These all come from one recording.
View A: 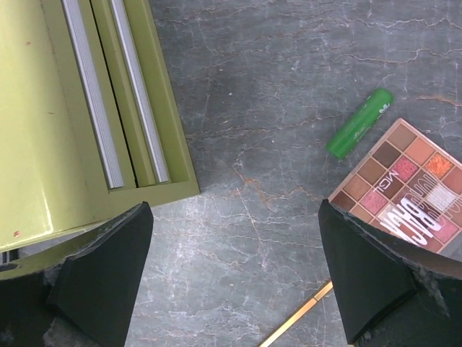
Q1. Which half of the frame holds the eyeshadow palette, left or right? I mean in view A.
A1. Right

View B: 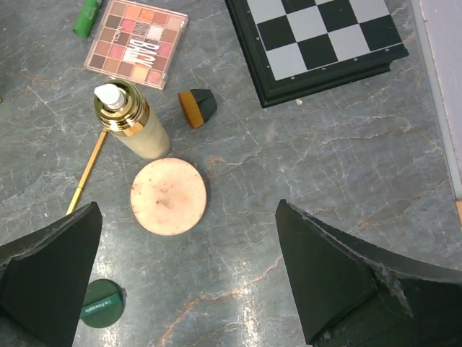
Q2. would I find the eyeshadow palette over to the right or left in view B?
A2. Left

